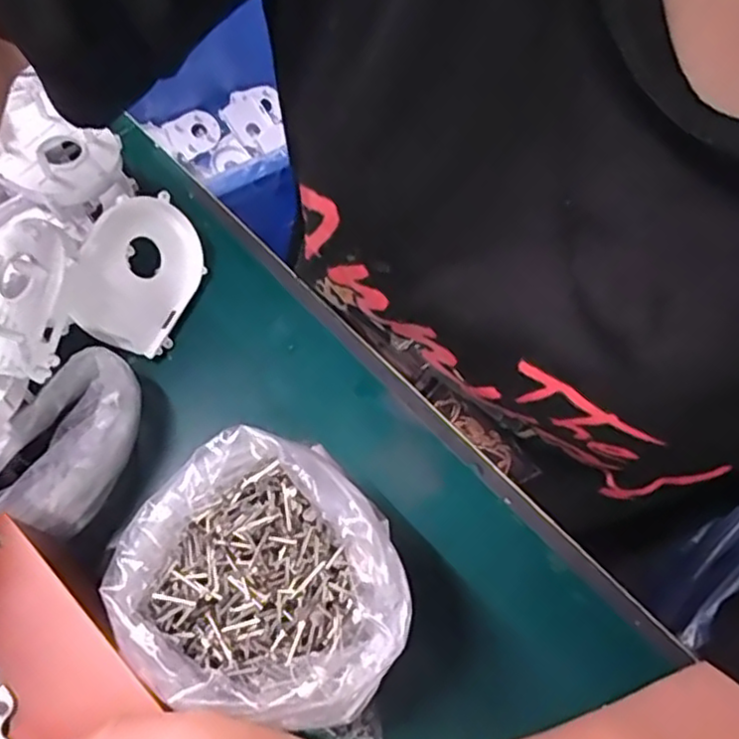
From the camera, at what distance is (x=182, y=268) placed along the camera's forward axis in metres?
0.39

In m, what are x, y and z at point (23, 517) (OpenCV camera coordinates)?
(-0.155, 0.066, 0.301)

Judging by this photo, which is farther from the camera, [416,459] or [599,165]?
[416,459]

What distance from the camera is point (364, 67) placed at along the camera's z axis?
23.6 cm

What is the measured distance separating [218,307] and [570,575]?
24.3 centimetres

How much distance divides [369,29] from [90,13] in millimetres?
127

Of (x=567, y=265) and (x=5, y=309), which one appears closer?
(x=567, y=265)

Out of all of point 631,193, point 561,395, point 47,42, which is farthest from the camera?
point 47,42

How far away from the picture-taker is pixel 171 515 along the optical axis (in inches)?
10.58

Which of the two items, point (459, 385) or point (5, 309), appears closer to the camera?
point (459, 385)

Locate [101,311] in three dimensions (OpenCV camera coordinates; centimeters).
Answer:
(-14.6, -3.2, 36.7)

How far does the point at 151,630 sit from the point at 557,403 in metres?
0.17

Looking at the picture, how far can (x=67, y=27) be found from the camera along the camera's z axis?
0.912ft

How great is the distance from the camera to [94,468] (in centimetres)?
32.0

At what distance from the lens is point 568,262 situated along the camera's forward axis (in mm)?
233

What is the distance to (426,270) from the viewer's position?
0.26 meters

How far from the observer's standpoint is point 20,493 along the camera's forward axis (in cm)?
30.2

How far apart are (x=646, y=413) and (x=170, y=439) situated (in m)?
0.24

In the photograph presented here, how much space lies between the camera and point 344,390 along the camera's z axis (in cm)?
37.4

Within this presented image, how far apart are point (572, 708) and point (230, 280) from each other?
29.1 cm

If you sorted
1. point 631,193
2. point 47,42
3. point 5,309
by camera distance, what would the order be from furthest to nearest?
1. point 5,309
2. point 47,42
3. point 631,193

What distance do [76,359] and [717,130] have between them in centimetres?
29.6

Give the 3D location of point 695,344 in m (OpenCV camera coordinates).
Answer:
(0.105, -0.008, 0.217)
